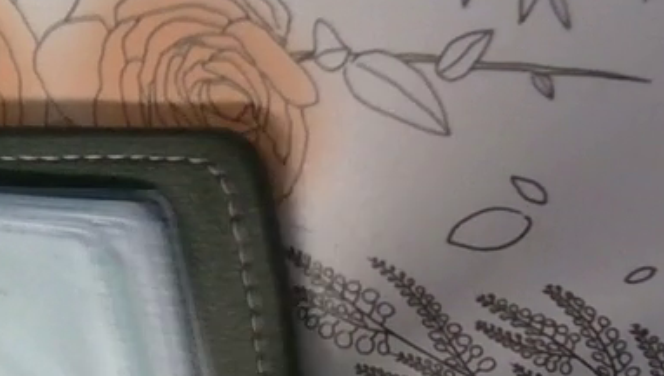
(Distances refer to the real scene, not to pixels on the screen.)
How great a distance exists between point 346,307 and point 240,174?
20 millimetres

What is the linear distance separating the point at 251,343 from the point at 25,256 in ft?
0.096

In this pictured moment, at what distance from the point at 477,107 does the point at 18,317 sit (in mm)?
63

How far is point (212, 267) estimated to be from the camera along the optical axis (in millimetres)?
85

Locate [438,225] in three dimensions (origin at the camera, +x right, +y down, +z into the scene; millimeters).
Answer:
(11, 4, 78)

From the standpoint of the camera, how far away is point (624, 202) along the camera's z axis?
0.071 metres

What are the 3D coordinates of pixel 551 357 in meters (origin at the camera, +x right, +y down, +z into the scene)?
(0.024, 0.019, 0.080)

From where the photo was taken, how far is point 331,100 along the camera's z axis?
77 mm

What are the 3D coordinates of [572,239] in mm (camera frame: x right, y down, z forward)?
(24, 5, 74)

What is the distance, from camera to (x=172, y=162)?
83mm

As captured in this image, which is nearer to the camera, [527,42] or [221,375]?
[527,42]

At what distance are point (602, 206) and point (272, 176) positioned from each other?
0.035 meters

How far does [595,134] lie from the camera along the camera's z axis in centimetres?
6.9

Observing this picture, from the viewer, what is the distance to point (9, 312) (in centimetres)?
9.5

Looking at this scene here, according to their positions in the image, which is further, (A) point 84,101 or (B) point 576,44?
(A) point 84,101

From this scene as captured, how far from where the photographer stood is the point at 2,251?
0.091 m

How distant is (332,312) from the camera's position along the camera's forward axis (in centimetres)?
8.8

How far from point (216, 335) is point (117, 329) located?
1.3cm

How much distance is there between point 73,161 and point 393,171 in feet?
0.123

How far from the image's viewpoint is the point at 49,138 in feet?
0.294
